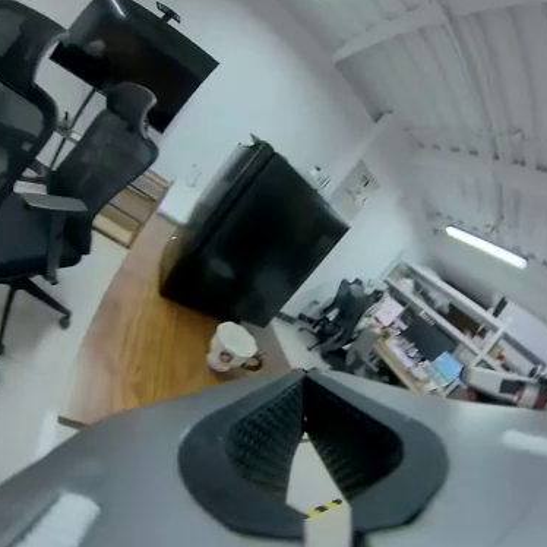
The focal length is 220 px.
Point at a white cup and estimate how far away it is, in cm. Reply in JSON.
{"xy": [234, 350], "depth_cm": 45.2}
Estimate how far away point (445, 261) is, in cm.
369.1
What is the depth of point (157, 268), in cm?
61.8
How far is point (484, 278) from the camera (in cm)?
308.7
